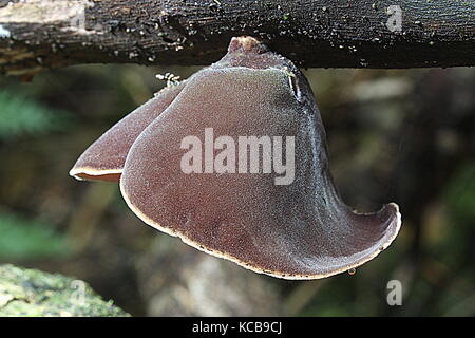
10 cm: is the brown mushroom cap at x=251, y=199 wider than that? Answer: No.
